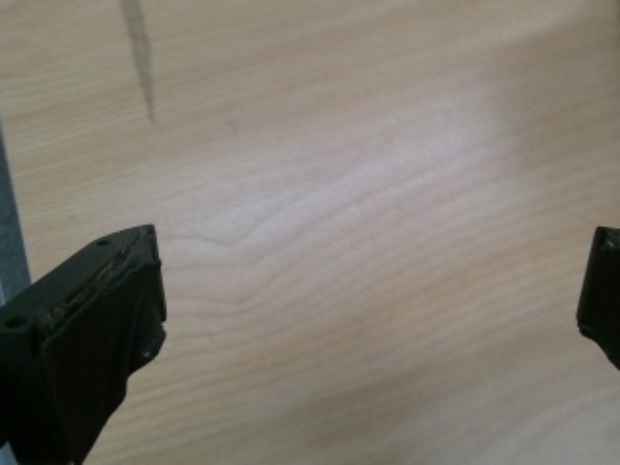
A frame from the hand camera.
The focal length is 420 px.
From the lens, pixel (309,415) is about 6.5 inches away.
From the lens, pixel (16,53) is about 8.0 inches away.
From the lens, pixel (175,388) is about 6.8 inches away.
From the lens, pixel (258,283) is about 6.9 inches away.
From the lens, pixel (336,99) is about 7.3 inches away.
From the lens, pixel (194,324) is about 6.9 inches away.
